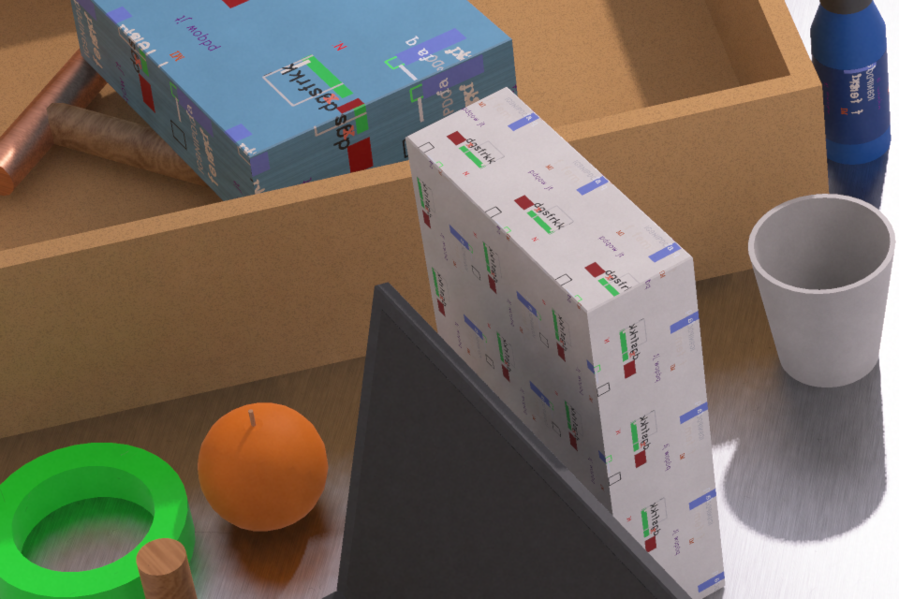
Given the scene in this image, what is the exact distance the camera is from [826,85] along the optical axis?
2.059 meters

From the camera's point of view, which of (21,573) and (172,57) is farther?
(172,57)

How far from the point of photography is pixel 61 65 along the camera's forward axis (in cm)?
223.8

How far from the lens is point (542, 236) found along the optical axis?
173.7cm

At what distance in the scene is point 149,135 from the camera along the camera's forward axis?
213.3cm

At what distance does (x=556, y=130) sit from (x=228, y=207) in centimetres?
17.9

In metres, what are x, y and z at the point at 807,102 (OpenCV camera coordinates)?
(0.191, -0.105, 1.967)

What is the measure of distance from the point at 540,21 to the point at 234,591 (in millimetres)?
472

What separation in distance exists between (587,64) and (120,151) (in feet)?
0.922

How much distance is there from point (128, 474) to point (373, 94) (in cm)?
25.9

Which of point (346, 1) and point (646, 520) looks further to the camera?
point (346, 1)

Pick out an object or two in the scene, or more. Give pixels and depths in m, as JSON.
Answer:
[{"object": "cup", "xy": [824, 284], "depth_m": 1.988}]

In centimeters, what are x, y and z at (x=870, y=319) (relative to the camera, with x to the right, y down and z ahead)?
(22.1, 1.1, 193.3)

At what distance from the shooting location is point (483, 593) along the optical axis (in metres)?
1.753

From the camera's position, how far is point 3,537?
1.923 metres

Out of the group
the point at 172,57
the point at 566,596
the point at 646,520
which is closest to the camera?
the point at 566,596

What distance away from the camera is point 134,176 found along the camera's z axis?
7.068 feet

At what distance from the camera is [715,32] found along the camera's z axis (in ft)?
7.176
